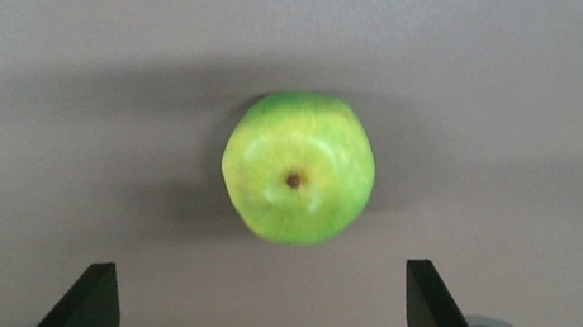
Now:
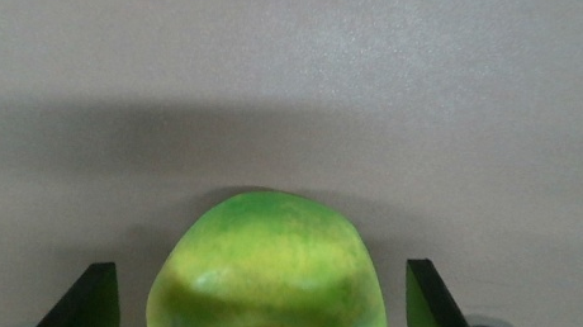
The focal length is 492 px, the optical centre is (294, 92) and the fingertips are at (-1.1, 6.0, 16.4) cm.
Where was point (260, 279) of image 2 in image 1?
[290, 136]
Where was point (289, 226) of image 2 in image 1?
[304, 105]
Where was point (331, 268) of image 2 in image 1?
[333, 126]
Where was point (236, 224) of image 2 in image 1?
[271, 108]
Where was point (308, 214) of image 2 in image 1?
[316, 99]
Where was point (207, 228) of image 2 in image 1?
[253, 113]
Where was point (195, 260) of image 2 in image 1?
[249, 131]
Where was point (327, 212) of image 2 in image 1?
[329, 97]
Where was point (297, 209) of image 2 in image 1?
[309, 97]
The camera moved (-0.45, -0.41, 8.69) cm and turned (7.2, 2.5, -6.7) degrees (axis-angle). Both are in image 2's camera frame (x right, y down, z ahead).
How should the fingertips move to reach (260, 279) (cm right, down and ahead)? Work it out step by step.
Match in image 1: (290, 136)
Lens distortion: small
Corrected for the turn = (290, 136) rotated by (-7.2, -2.5, 6.7) degrees = (259, 197)
Disparity in y = 197 − 279 = -82 px
Pixels from centre = 197 − 92 = 105 px
Depth = (focal length × move down − pixels from centre × move ahead) ÷ disparity = (492 × (-0.41) − 105 × 8.69) ÷ (-82) = (-201.72 − 912.45) ÷ (-82) = -1114.17 ÷ (-82) = 13.6 cm
Right of the camera = (x − centre x) × depth ÷ focal length = (260 − 294) × 13.6 ÷ 492 = -0.9 cm
Down from the camera = (y − centre y) × depth ÷ focal length = (279 − 92) × 13.6 ÷ 492 = 5.2 cm
From the fingertips = (right, down, depth) − fingertips = (-0.9, 5.2, 13.6) − (-1.1, 6.0, 16.4) = (0.2, -0.8, -2.8) cm
Between the fingers? maybe
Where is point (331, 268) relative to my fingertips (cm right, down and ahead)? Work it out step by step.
Match in image 1: (333, 126)
Lens distortion: small
Corrected for the turn = (333, 126) rotated by (-7.2, -2.5, 6.7) degrees = (304, 192)
Disparity in y = 192 − 268 = -76 px
Pixels from centre = 192 − 92 = 100 px
Depth = (focal length × move down − pixels from centre × move ahead) ÷ disparity = (492 × (-0.41) − 100 × 8.69) ÷ (-76) = (-201.72 − 869) ÷ (-76) = -1070.72 ÷ (-76) = 14.1 cm
Right of the camera = (x − centre x) × depth ÷ focal length = (331 − 294) × 14.1 ÷ 492 = 1.1 cm
Down from the camera = (y − centre y) × depth ÷ focal length = (268 − 92) × 14.1 ÷ 492 = 5.0 cm
From the fingertips = (right, down, depth) − fingertips = (1.1, 5.0, 14.1) − (-1.1, 6.0, 16.4) = (2.2, -1.0, -2.3) cm
Between the fingers? maybe
